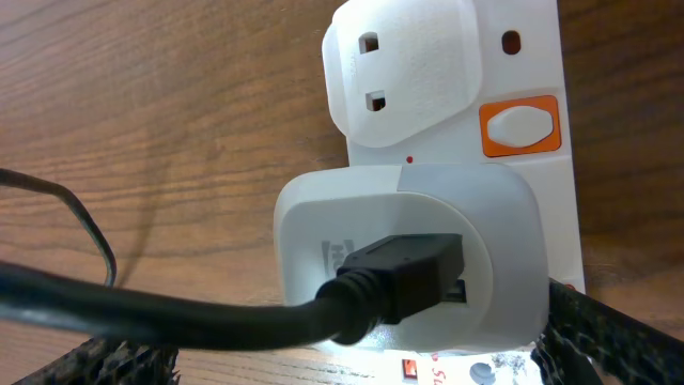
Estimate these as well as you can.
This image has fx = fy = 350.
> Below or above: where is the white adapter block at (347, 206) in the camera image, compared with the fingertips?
Above
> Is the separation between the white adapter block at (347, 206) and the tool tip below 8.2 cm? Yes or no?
Yes
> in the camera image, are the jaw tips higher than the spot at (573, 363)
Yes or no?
Yes
